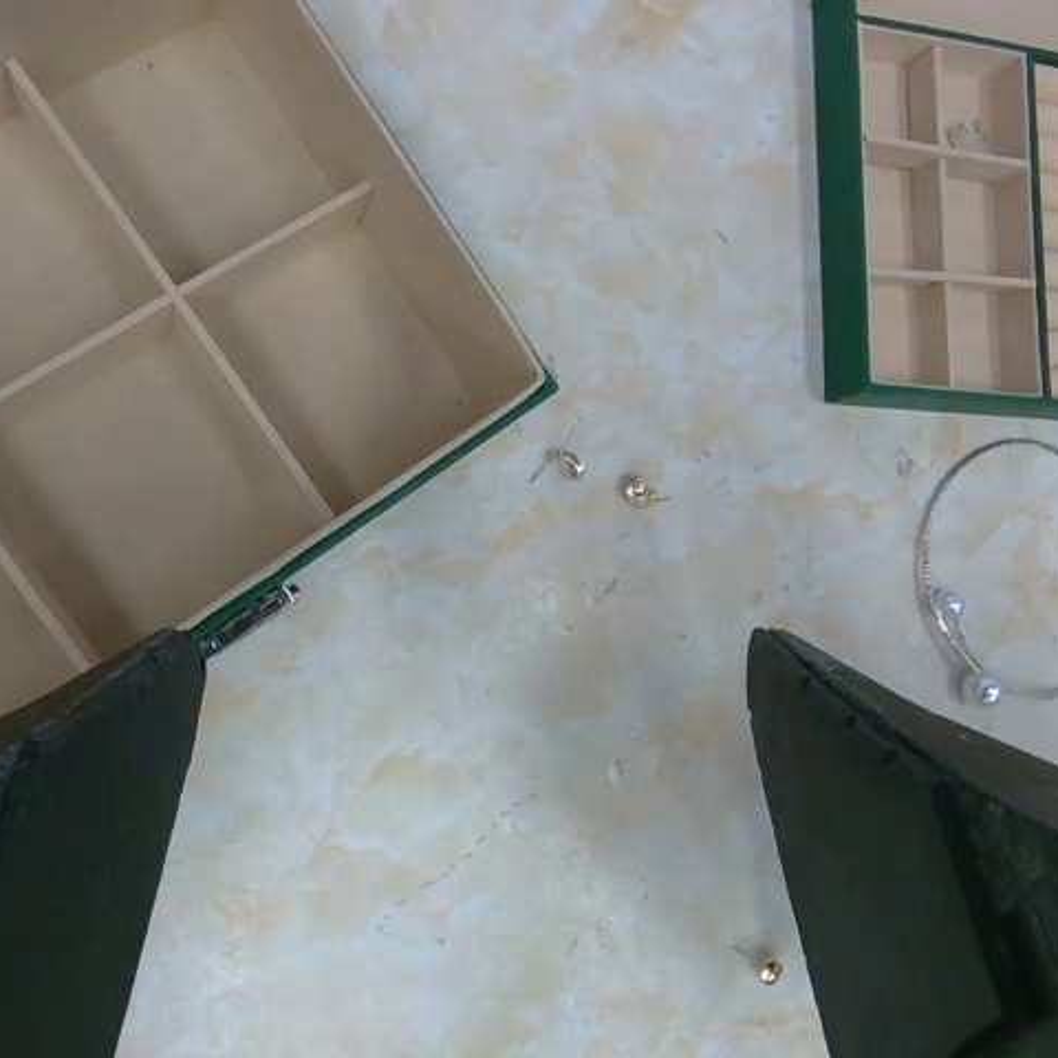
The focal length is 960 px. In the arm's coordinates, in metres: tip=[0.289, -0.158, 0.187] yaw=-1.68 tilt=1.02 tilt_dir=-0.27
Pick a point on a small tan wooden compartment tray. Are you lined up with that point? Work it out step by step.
Small tan wooden compartment tray: pixel (16, 329)
Spot straight below the gripper: (331, 652)
Gap right in the picture: about -0.100 m
Gap up in the picture: about 0.098 m
Picture right, in the arm's axes = (cos(yaw), sin(yaw)) = (cos(-1.68), sin(-1.68)) = (-0.109, -0.994)
Picture up, in the arm's axes = (-sin(yaw), cos(yaw)) = (0.994, -0.109)
Move = gap right * picture right + gap up * picture up = -0.100 * (-0.109, -0.994) + 0.098 * (0.994, -0.109) = (0.108, 0.089) m
Goal = tip + move = (0.289, -0.158) + (0.108, 0.089) = (0.397, -0.069) m
Distance to move = sqrt(0.108^2 + 0.089^2) = 0.140 m
Lined up (within 0.02 m)? 0.140 >= 0.02, so no
